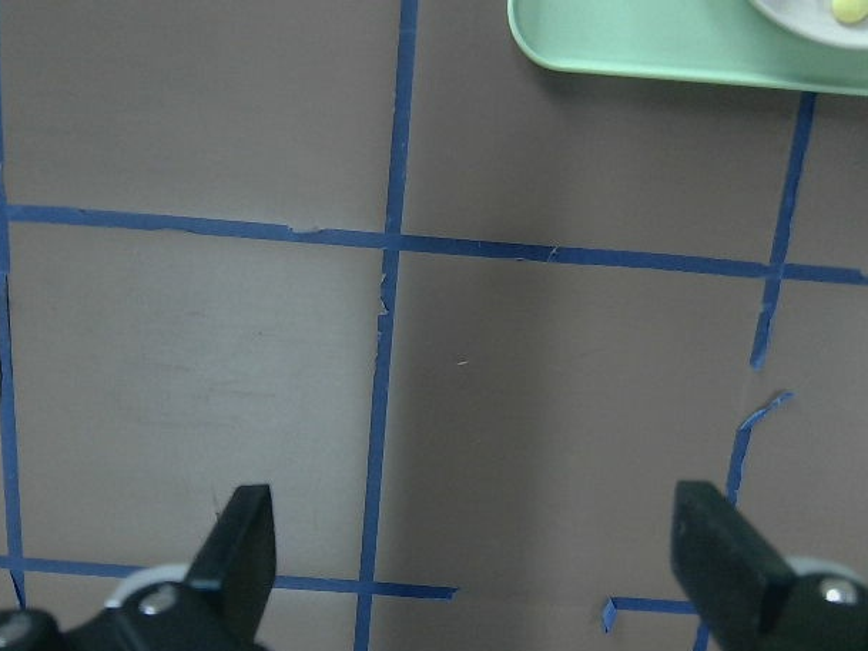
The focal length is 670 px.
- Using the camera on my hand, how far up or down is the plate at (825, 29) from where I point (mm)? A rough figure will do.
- 166 millimeters up
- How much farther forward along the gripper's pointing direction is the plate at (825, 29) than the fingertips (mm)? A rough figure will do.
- 262 millimeters
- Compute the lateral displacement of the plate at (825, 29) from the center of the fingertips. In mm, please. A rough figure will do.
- 211 millimeters right
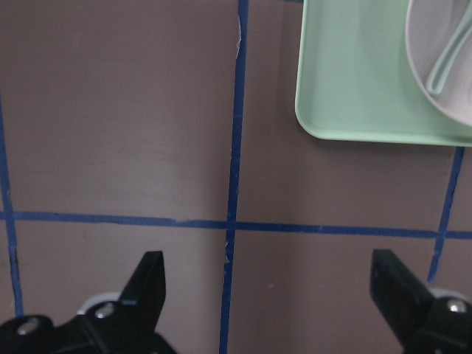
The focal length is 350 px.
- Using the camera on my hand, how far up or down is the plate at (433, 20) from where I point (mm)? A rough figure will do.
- 149 millimeters up
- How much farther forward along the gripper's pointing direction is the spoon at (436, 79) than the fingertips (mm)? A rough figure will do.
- 207 millimeters
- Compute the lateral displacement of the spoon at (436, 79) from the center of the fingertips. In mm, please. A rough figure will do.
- 175 millimeters right
